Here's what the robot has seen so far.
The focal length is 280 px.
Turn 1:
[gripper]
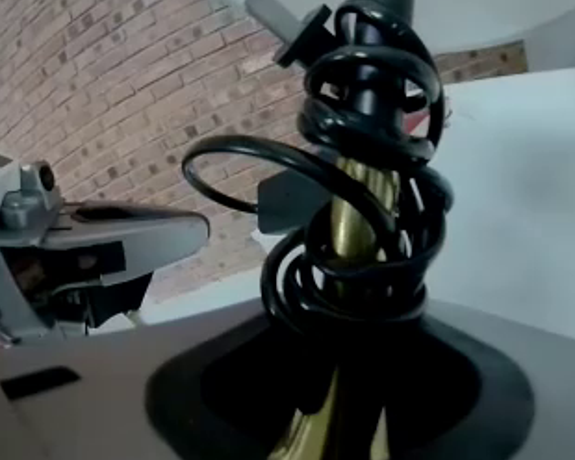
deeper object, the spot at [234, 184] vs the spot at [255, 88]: The spot at [234, 184]
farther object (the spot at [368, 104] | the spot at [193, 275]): The spot at [193, 275]
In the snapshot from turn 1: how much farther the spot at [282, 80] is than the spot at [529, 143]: 46.9 centimetres
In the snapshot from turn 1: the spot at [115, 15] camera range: 73.6 centimetres
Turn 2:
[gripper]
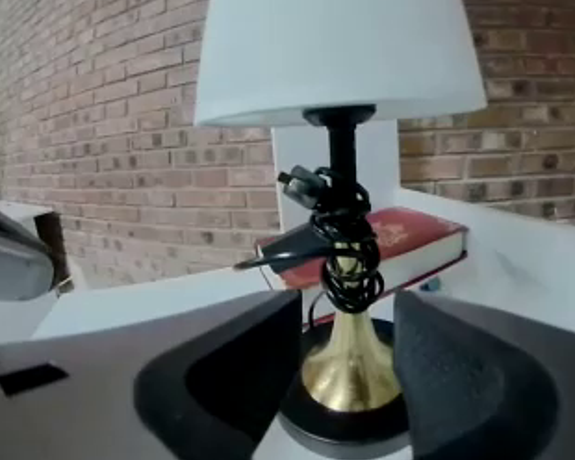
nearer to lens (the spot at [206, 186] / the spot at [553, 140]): The spot at [553, 140]
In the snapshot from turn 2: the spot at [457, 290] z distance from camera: 30.4 centimetres
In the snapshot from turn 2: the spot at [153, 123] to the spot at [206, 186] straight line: 26.5 centimetres
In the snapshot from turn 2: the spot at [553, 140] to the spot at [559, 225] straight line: 40.8 centimetres
